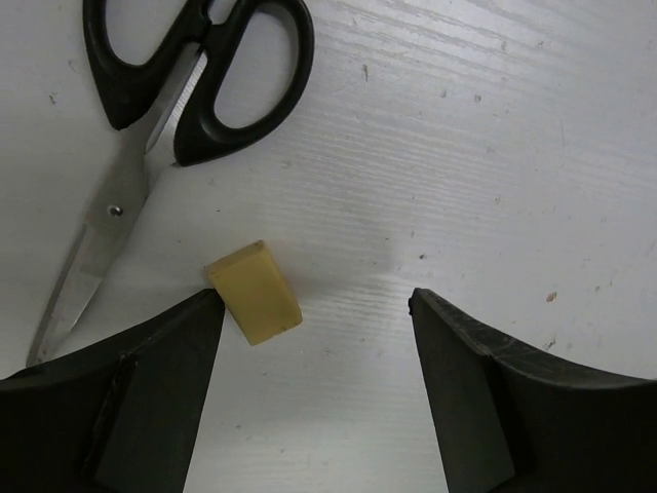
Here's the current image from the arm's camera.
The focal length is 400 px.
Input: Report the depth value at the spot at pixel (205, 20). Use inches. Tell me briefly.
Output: I'd say 4.5 inches.
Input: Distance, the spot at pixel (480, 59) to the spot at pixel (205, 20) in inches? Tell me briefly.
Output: Roughly 3.7 inches.
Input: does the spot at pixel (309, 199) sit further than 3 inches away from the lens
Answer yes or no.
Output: Yes
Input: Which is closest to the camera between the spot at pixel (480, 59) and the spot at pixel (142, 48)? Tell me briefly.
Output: The spot at pixel (142, 48) sits closer.
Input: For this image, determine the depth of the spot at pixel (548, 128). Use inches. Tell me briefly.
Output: Close to 6.1 inches.
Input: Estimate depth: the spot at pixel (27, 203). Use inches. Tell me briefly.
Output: Close to 5.1 inches.
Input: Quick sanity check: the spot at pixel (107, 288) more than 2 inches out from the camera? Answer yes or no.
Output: Yes
